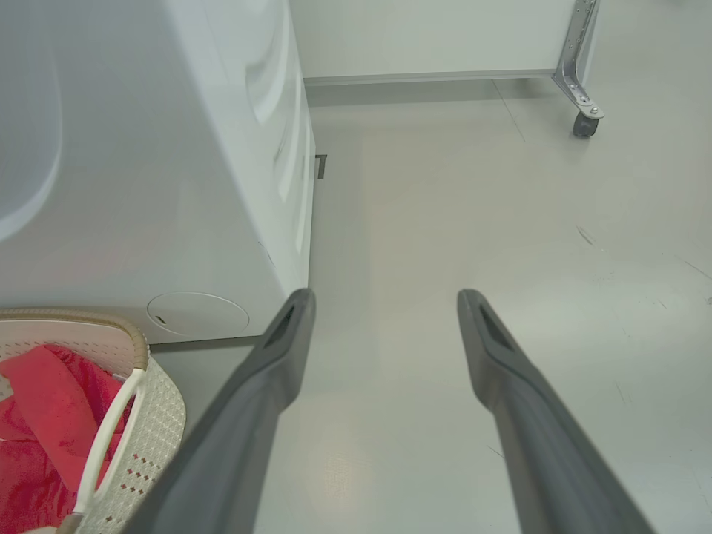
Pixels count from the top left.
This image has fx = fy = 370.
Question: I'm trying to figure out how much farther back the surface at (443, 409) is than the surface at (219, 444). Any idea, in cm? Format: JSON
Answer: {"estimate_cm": 36.1}

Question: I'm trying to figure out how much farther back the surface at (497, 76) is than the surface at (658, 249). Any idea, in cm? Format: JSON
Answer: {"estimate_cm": 28.5}

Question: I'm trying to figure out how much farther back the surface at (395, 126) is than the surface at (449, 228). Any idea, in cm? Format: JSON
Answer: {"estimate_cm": 22.9}

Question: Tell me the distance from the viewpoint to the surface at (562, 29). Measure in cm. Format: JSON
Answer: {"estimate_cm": 77.0}

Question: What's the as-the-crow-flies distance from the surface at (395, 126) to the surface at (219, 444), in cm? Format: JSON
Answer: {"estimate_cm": 87.8}

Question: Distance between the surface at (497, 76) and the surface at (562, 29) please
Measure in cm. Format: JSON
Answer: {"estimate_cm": 15.2}

